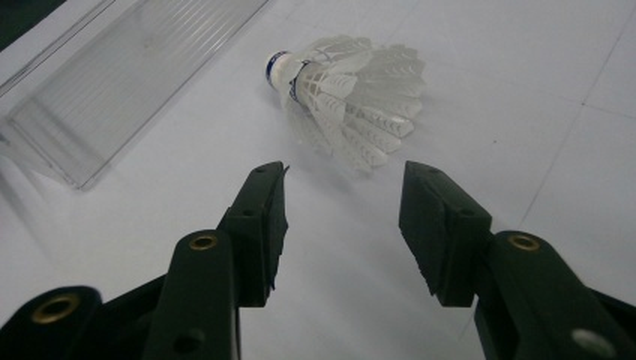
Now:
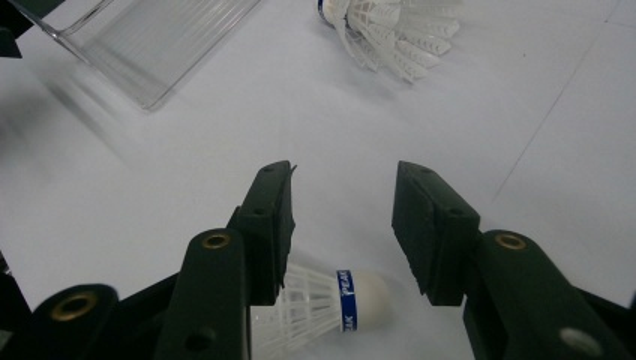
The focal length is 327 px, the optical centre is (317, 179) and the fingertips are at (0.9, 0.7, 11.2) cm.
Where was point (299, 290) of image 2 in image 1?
out of view
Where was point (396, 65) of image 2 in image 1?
[352, 148]
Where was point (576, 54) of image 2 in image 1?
[553, 143]
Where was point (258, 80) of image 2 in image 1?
[202, 157]
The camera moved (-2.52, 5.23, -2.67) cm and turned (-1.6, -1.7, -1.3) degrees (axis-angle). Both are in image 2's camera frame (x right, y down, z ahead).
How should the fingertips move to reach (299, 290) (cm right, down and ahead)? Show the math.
Match in image 1: out of view, so can't triangulate
Depth by eye ≈ 15.8 cm
Right of the camera = (x − centre x) × depth ÷ focal length = (299 − 317) × 15.8 ÷ 327 = -0.9 cm
Down from the camera = (y − centre y) × depth ÷ focal length = (290 − 179) × 15.8 ÷ 327 = 5.4 cm
Offset = (right, down, depth) − fingertips = (-0.9, 5.4, 15.8) − (0.9, 0.7, 11.2) = (-1.8, 4.7, 4.6) cm
Would closing now pinch that exact spot? no
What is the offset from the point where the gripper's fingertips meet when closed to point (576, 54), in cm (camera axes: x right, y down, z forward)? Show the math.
Match in image 1: (553, 143)
Lens distortion: small
Corrected for the turn = (553, 143) rotated by (1.6, 1.7, 1.3) degrees = (570, 138)
Disparity in y = 138 − 54 = 84 px
Pixels from centre = 138 − 179 = -41 px
Depth = (focal length × move down − pixels from centre × move ahead) ÷ disparity = (327 × 5.23 − (-41) × (-2.67)) ÷ 84 = (1710.21 − 109.47) ÷ 84 = 1600.74 ÷ 84 = 19.1 cm
Right of the camera ≈ 15.3 cm
Down from the camera ≈ -7.3 cm
Offset = (right, down, depth) − fingertips = (15.3, -7.3, 19.1) − (0.9, 0.7, 11.2) = (14.4, -8.0, 7.9) cm
Would closing now pinch that exact spot? no
